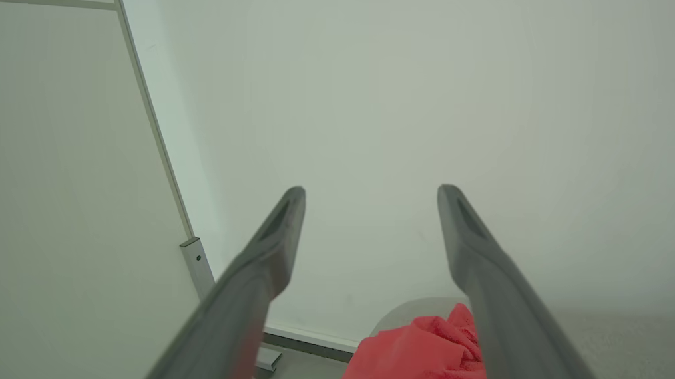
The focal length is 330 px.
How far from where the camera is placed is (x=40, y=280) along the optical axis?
56.0 cm

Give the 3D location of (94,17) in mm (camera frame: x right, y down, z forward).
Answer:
(-458, -326, 621)

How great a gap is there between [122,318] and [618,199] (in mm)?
907

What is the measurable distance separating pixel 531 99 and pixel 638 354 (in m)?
0.35

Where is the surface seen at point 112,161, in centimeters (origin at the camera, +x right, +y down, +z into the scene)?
(-43.8, -5.5, 65.5)

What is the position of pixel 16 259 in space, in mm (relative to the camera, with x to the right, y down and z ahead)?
(-515, 113, 535)

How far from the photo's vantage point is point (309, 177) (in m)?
0.68

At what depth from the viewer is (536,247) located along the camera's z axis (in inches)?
19.75

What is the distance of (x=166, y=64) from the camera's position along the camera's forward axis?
0.74 meters

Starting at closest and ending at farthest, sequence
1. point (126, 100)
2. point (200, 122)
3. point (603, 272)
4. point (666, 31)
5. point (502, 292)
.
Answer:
point (502, 292)
point (666, 31)
point (603, 272)
point (126, 100)
point (200, 122)

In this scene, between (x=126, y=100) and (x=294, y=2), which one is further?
(x=126, y=100)

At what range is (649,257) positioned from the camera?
42.5 centimetres

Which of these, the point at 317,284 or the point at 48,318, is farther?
the point at 317,284

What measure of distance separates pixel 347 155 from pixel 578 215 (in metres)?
0.40

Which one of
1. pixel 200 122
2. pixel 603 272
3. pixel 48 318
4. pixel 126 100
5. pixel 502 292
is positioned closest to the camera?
pixel 502 292

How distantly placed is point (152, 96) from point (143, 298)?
17.05 inches

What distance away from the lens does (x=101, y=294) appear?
634 mm

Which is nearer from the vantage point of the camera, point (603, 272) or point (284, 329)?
point (603, 272)

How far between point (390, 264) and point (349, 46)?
16.63 inches

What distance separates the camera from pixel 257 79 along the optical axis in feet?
2.21

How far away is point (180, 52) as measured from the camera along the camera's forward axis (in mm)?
736

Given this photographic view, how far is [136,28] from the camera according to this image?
2.236 feet

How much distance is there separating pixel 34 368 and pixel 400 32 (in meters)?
0.82
